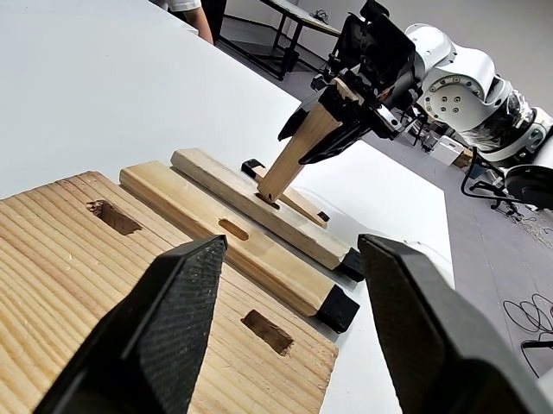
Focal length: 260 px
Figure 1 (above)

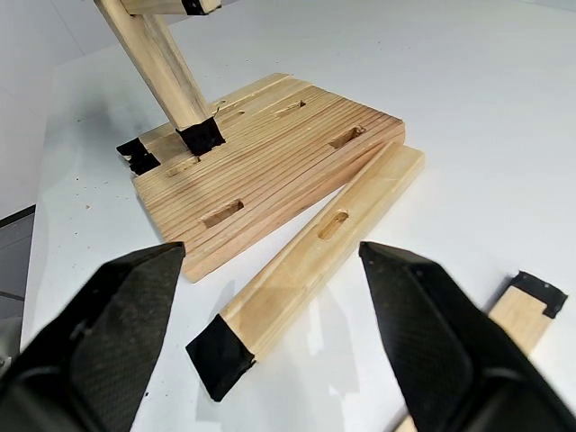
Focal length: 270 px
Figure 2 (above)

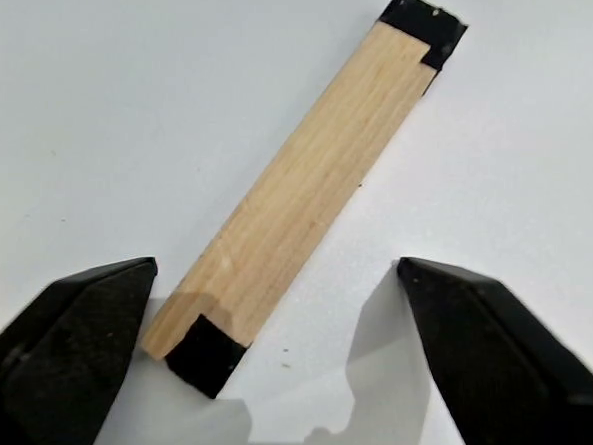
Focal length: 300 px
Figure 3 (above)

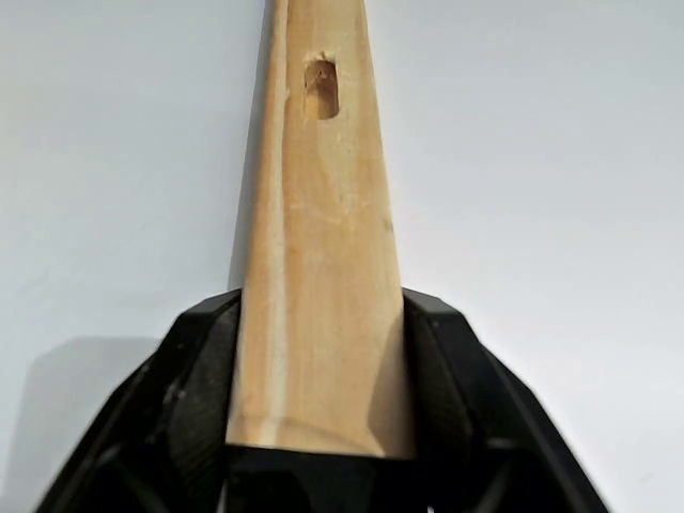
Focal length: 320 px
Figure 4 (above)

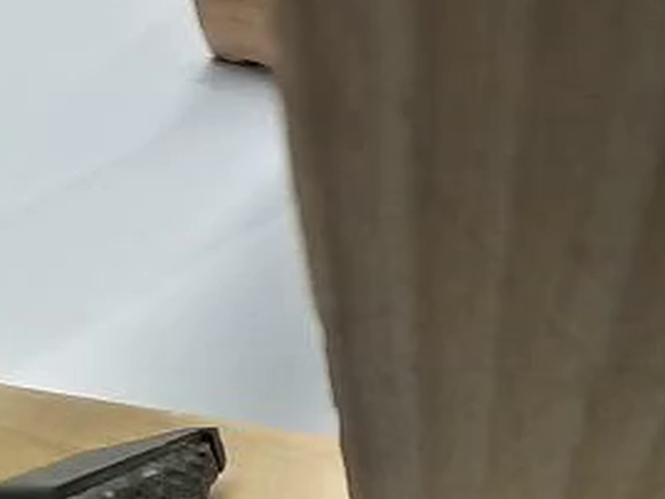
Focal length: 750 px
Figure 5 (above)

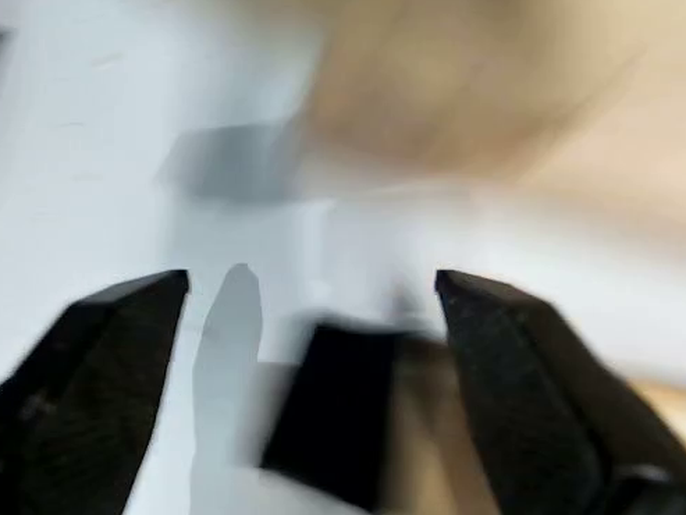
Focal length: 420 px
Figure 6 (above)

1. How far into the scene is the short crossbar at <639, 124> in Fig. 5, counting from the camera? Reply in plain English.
The distance between the camera and the short crossbar at <639, 124> in Fig. 5 comes out to 3.0 centimeters.
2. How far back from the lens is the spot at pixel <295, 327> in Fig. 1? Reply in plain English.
Looking through the camera, the spot at pixel <295, 327> in Fig. 1 is about 18.5 centimeters away.
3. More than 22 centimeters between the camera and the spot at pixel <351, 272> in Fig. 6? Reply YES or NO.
NO
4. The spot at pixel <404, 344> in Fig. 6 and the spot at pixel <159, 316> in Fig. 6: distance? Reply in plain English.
As the crow flies, the spot at pixel <404, 344> in Fig. 6 to the spot at pixel <159, 316> in Fig. 6 is 6.1 centimeters.
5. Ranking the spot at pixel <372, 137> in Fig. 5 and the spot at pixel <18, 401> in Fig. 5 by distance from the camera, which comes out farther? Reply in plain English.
Of the spot at pixel <372, 137> in Fig. 5 and the spot at pixel <18, 401> in Fig. 5, the one sitting further away is the spot at pixel <18, 401> in Fig. 5.
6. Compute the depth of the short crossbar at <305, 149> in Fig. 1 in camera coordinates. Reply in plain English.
The z-distance from the camera to the short crossbar at <305, 149> in Fig. 1 is 24.3 centimeters.
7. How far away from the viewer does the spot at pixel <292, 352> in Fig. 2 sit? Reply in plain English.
From the lens, the spot at pixel <292, 352> in Fig. 2 is about 16.3 centimeters away.
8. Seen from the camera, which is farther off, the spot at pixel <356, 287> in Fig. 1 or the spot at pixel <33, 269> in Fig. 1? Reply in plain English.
Of the spot at pixel <356, 287> in Fig. 1 and the spot at pixel <33, 269> in Fig. 1, the one sitting further away is the spot at pixel <356, 287> in Fig. 1.
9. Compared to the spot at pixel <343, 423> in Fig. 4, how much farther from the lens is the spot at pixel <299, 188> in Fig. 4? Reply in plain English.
The depth offset of the spot at pixel <299, 188> in Fig. 4 relative to the spot at pixel <343, 423> in Fig. 4 is 2.5 centimeters.
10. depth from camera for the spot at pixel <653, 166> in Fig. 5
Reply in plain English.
The camera is separated from the spot at pixel <653, 166> in Fig. 5 by 3.0 centimeters.
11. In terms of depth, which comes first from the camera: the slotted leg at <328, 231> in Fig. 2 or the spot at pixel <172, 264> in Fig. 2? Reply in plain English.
The slotted leg at <328, 231> in Fig. 2 and the spot at pixel <172, 264> in Fig. 2 differ in depth, and the closer of them is the spot at pixel <172, 264> in Fig. 2.
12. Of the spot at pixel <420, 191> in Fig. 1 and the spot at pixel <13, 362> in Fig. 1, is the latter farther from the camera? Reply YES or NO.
NO
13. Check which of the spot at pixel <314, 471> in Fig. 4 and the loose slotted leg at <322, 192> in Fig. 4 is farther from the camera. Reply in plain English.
In terms of distance to the camera, between the spot at pixel <314, 471> in Fig. 4 and the loose slotted leg at <322, 192> in Fig. 4 the larger belongs to the loose slotted leg at <322, 192> in Fig. 4.
